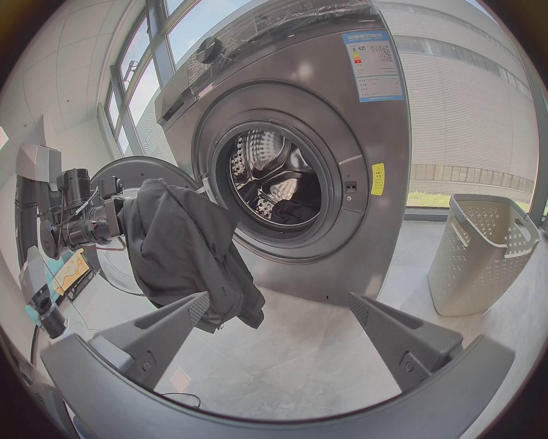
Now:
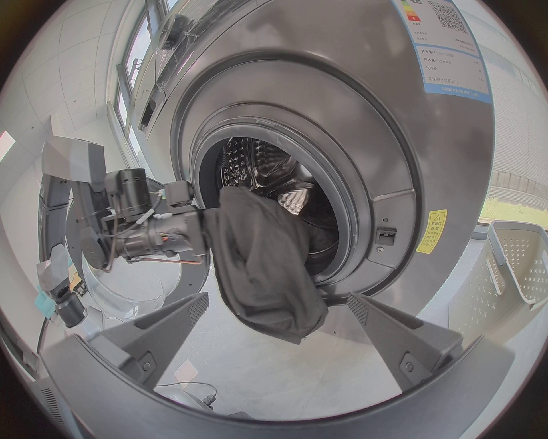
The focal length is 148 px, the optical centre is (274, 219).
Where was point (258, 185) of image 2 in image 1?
[253, 178]
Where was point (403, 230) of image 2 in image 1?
[360, 182]
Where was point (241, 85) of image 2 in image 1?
[258, 96]
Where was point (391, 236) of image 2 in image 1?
[354, 187]
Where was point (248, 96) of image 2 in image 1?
[262, 103]
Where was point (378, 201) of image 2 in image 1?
[342, 164]
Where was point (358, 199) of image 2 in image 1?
[330, 164]
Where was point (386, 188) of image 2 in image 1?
[345, 155]
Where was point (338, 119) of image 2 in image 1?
[315, 118]
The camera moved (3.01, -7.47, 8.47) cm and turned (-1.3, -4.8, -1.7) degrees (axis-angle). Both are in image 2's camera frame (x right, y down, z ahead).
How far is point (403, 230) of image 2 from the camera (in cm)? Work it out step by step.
Same point in image 1: (360, 182)
Lens distortion: too large to triangulate
Estimated depth ~ 12.2 cm
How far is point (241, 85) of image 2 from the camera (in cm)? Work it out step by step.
Same point in image 1: (258, 96)
Lens distortion: too large to triangulate
Estimated depth ~ 11.8 cm
